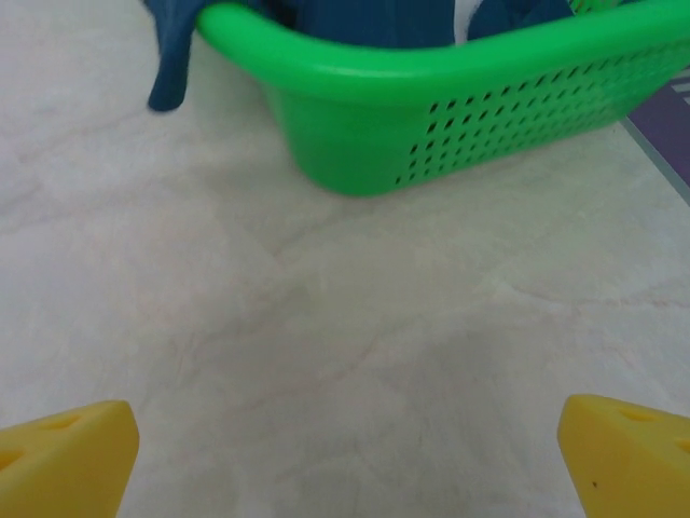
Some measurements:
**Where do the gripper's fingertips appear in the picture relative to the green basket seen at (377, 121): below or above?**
below

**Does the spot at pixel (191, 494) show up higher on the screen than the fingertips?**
no

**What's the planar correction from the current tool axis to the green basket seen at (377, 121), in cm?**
right by 1.1 centimetres, up by 5.2 centimetres

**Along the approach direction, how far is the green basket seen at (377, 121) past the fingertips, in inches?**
3.1 inches

